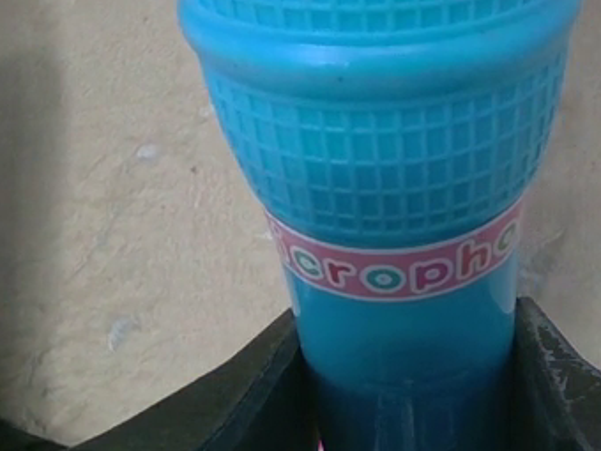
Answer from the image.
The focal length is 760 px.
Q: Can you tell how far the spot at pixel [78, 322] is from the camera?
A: 22.6 centimeters
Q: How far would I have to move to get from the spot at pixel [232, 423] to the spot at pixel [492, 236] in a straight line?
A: 3.7 centimeters
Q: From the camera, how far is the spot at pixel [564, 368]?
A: 10.1 centimeters
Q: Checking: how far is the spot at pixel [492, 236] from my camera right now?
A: 9.0 centimeters
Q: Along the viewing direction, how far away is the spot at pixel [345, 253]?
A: 9.0 centimeters
